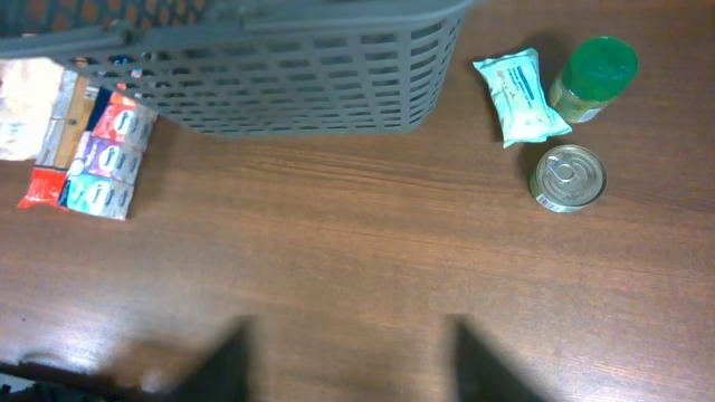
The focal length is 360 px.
Splitting the photo down the middle, which half would be safe to throw away if the green jar is needed, right or left? Return JSON. Answer: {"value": "left"}
Cropping away the half of the image with the green jar, which half would be kept, right or left? Return JSON. Answer: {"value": "left"}
Between the basket at (247, 68) and the image centre, which has the larger pixel x-coordinate, the object or the centre? Return JSON. Answer: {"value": "the centre"}
